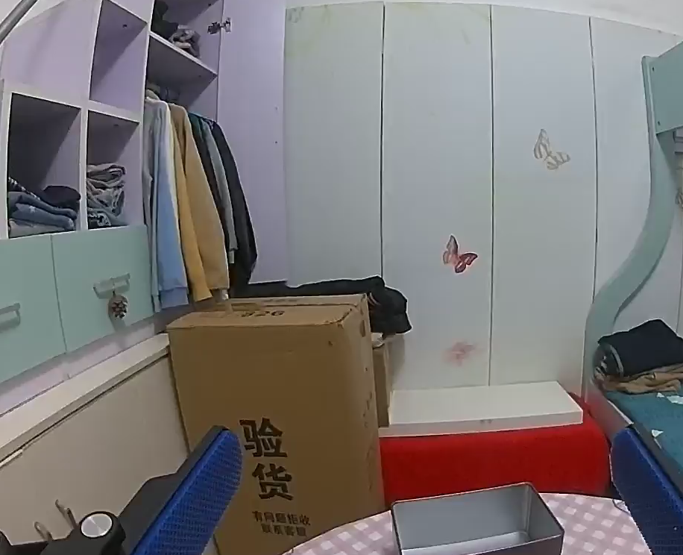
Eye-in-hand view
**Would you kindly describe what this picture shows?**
The picture shows a bedroom with open shelves, hanging clothes, a large cardboard box, pale panels with butterfly decorations, and an open metal tin on a checked surface between two blue gripper fingers.

**Please report how much more distance separates the camera from the white board at (485, 407) than from the brown cardboard box at (287, 406). [metres] No need to be exact.**
0.5

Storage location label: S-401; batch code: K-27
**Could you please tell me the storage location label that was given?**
The storage location label is S-401.

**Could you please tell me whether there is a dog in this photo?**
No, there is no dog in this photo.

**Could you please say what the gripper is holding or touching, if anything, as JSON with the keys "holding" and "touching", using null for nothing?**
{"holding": null, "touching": null}

